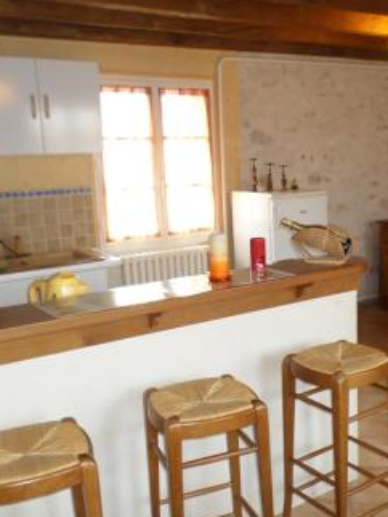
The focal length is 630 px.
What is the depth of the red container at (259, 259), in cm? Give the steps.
Edge pixels: (257, 237), (258, 276)
Actual size ~ 17.2 cm
Apparent size = sqrt((258 - 257)**2 + (276 - 237)**2) = 39 px
Depth = focal length * actual size / apparent size = 630 * 17.2 / 39 = 277.8 cm
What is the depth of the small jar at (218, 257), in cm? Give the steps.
Edge pixels: (217, 232), (220, 282)
Actual size ~ 20.7 cm
Apparent size = sqrt((220 - 217)**2 + (282 - 232)**2) = 50 px
Depth = focal length * actual size / apparent size = 630 * 20.7 / 50 = 260.8 cm
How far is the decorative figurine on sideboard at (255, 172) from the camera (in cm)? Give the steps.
Edge pixels: (254, 157), (255, 192)
Actual size ~ 31.5 cm
Apparent size = sqrt((255 - 254)**2 + (192 - 157)**2) = 35 px
Depth = focal length * actual size / apparent size = 630 * 31.5 / 35 = 567.0 cm
